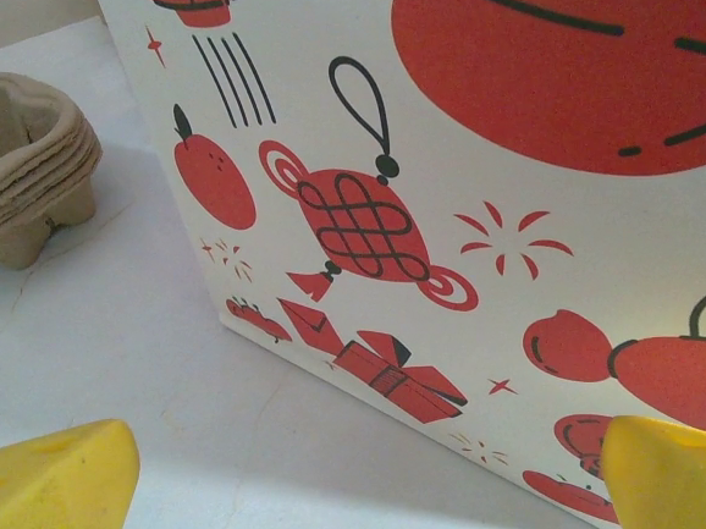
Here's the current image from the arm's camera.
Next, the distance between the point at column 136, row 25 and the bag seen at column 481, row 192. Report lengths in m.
0.102 meters.
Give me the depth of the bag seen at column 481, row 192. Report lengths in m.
0.100 meters.
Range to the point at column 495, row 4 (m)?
0.073 meters.
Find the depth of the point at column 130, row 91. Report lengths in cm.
39.1 centimeters.
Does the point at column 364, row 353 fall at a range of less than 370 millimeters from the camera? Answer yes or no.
Yes.
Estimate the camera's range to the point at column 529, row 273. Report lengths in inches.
4.3 inches.
